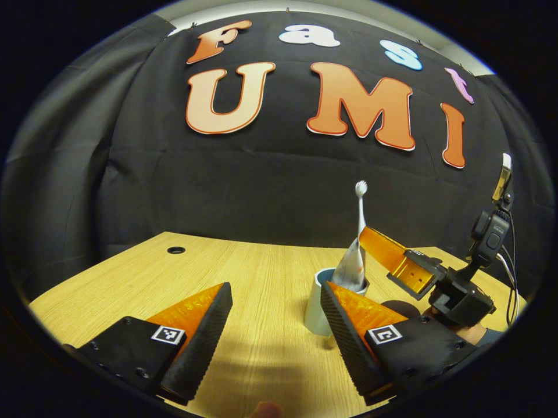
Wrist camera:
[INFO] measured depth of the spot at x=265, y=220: 61.6 centimeters.
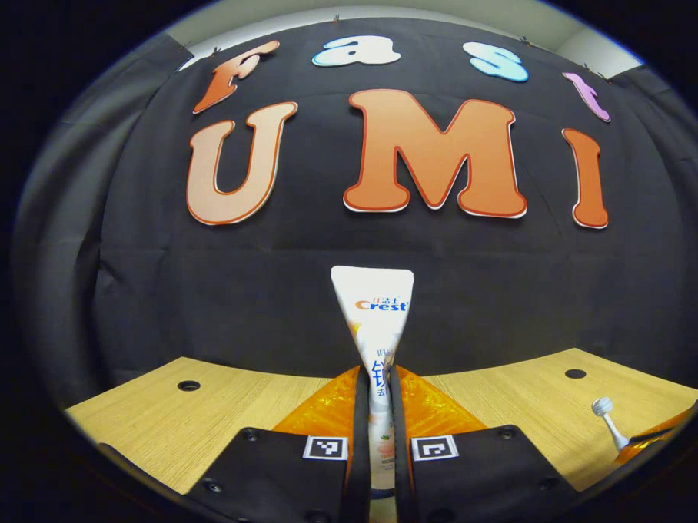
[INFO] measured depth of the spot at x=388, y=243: 48.4 centimeters.
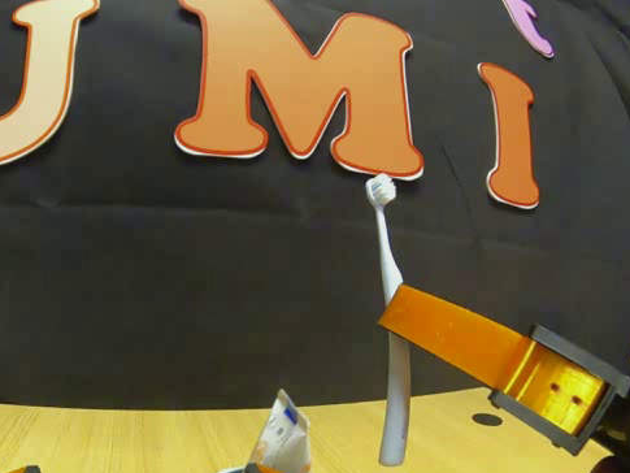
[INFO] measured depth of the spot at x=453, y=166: 73.8 centimeters.
